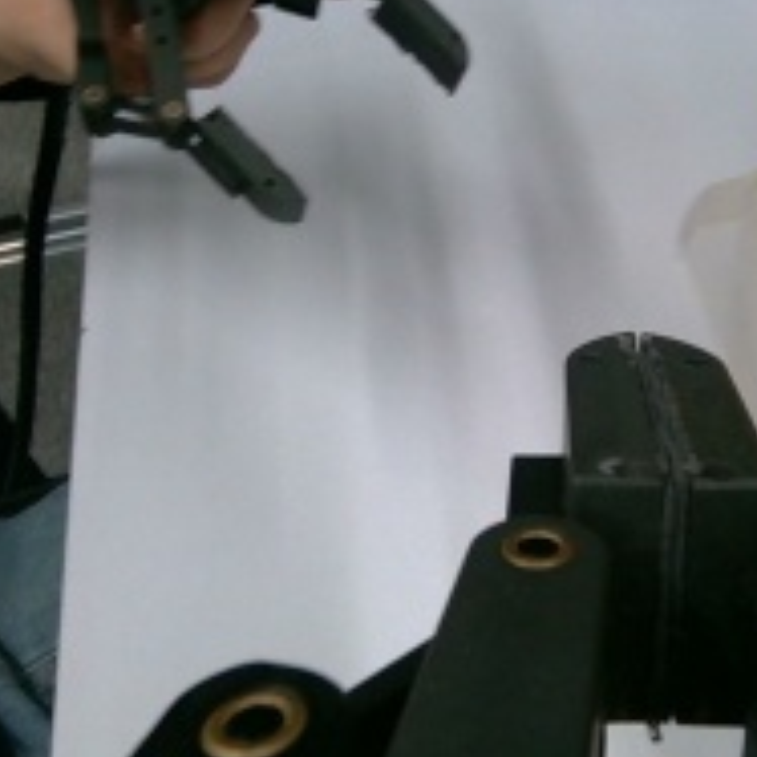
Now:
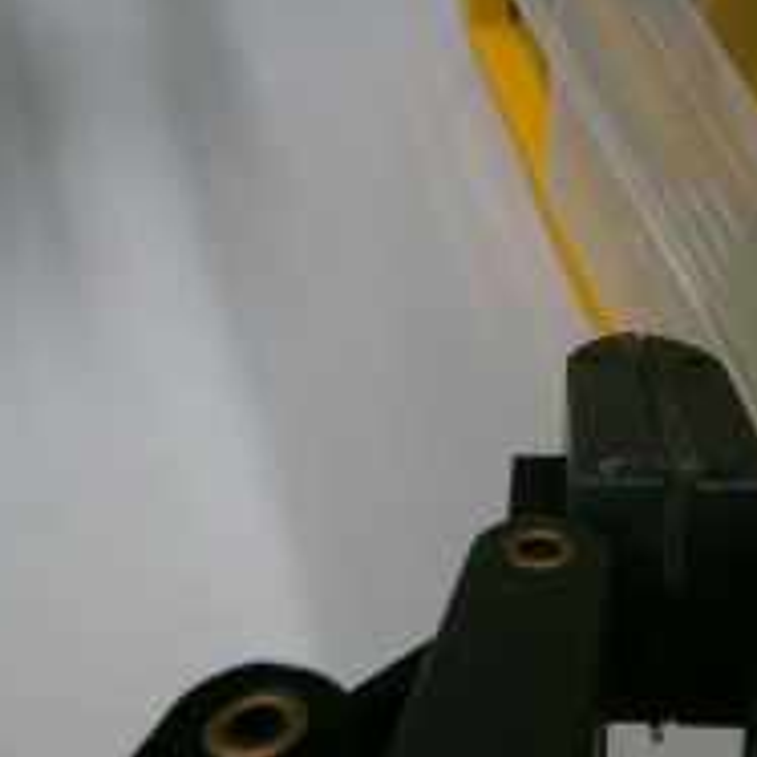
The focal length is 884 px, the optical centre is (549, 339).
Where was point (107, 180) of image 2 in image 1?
[486, 296]
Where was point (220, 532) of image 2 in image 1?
hidden
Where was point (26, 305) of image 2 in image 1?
[419, 389]
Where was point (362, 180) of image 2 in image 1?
[695, 317]
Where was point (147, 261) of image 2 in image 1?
[516, 365]
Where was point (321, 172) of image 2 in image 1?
[661, 307]
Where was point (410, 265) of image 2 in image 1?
hidden
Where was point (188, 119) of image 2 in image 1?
[553, 253]
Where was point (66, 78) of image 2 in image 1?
[459, 213]
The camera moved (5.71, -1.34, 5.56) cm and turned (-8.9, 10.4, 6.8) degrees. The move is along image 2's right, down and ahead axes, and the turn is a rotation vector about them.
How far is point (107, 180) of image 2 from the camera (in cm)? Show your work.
Same point in image 1: (486, 296)
Lens distortion: small
With the camera's turn undone = (486, 296) rotated by (8.9, -10.4, -6.8) degrees = (305, 171)
Disparity in x = 305 - 107 = 198 px
Pixels from centre = 305 - 549 = -244 px
Depth = (focal length · move right - pixels from centre · move ahead) / disparity = (884 · 5.71 - (-244) · 5.56) / 198 = (5047.64 - (-1356.64)) / 198 = 6404.28 / 198 = 32.3 cm
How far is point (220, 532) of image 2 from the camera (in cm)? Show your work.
Same point in image 1: hidden, so can't triangulate
Estimated depth ≈ 27.2 cm
